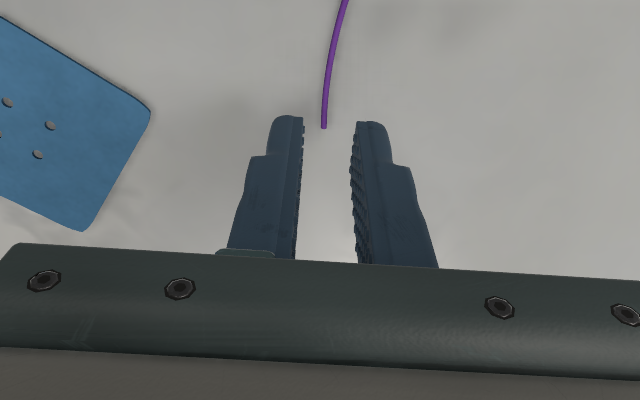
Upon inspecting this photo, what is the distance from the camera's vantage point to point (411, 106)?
19.9cm

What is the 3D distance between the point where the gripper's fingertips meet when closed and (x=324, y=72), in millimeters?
44

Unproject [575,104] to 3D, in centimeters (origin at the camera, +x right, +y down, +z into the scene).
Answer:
(11.0, -4.1, 19.8)

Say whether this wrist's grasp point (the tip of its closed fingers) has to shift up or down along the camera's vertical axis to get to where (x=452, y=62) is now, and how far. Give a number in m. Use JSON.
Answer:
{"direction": "up", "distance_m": 0.036}

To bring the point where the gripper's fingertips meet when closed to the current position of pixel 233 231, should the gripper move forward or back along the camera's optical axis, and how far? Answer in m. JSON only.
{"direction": "back", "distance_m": 0.059}

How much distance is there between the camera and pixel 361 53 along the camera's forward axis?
7.34 inches

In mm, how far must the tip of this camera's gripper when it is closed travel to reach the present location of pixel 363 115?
46

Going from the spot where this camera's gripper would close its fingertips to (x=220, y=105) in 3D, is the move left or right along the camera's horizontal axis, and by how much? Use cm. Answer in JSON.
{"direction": "left", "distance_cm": 4.6}

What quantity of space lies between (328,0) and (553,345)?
0.15 m

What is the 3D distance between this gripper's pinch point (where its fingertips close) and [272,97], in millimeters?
49

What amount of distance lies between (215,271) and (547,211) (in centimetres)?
20.4

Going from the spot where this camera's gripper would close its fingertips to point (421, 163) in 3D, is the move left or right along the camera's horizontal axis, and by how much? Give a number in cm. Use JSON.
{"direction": "right", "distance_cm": 4.5}

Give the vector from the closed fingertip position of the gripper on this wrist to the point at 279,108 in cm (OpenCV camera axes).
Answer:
(-2.0, -2.0, 3.8)

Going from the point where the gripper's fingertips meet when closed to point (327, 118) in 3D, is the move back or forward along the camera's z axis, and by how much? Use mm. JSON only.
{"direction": "forward", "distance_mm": 41}

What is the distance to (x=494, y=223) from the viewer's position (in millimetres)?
236

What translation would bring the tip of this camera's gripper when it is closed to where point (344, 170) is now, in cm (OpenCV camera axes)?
(0.9, 0.6, 5.6)

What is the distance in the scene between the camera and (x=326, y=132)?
8.16 inches

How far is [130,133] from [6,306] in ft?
0.51

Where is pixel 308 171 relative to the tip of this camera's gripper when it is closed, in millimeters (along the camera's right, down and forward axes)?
(-8, 6, 57)

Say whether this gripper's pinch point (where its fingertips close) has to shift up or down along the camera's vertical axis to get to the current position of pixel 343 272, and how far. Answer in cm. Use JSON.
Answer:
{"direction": "down", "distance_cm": 3.2}
